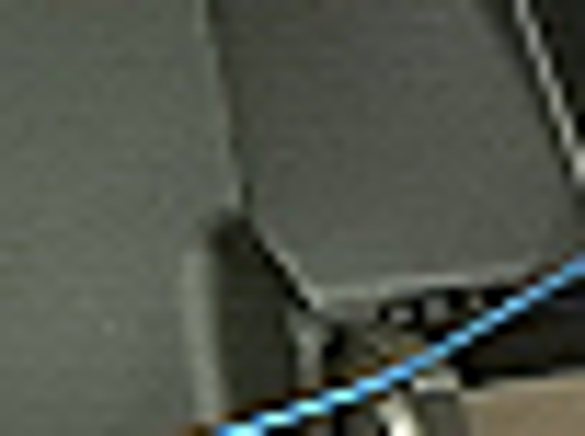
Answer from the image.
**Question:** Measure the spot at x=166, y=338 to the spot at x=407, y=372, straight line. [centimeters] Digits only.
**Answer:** 9.8

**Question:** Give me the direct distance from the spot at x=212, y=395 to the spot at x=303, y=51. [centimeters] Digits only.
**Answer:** 17.9

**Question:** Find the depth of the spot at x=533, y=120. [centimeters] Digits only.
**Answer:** 53.1

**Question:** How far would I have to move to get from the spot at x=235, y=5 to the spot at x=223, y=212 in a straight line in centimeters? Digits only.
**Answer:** 11.9

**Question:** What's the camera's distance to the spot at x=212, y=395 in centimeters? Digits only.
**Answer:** 40.6

